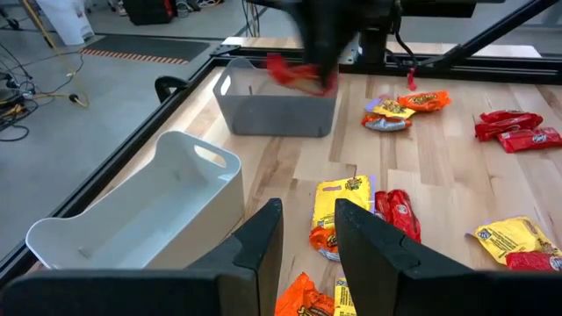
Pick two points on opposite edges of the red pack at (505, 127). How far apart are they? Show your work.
Real size ~ 9.9 cm
Edges: (475, 133), (542, 120)
Size in pixels = sqrt((542 - 475)**2 + (133 - 120)**2) = 68 px
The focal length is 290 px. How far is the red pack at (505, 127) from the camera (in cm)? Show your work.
Distance from the camera = focal length * real size / size in pixels = 290 * 9.9 / 68 = 42.2 cm
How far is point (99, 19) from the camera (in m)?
4.01
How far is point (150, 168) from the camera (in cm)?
37.5
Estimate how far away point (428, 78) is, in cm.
58.4
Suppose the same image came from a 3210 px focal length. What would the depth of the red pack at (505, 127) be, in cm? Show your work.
Distance from the camera = focal length * real size / size in pixels = 3210 * 9.9 / 68 = 467.3 cm
